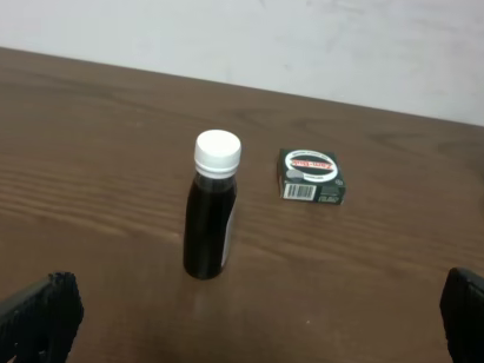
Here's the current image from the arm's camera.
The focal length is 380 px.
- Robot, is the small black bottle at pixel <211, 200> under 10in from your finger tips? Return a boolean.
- True
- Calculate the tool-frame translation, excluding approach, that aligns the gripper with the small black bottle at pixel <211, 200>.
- Move the gripper 1.1in left and 2.7in down.
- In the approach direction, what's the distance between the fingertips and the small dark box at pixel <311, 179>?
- About 10.2in, forward only.
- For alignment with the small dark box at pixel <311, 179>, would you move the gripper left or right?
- Looks like right.
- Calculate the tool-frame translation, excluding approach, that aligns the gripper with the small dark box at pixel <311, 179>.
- It's 2.3in right and 4.6in down.
